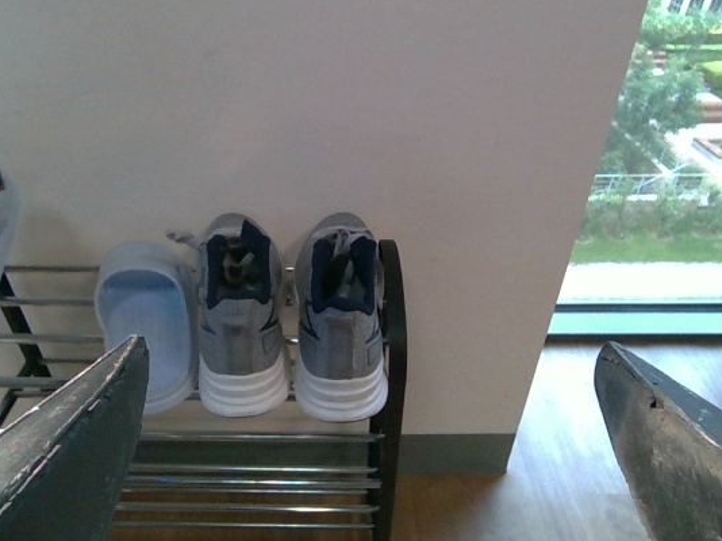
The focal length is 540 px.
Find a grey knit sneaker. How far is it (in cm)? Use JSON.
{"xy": [242, 349], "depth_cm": 50.6}
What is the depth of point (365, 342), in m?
0.501
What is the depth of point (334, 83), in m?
0.583
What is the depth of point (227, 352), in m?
0.507
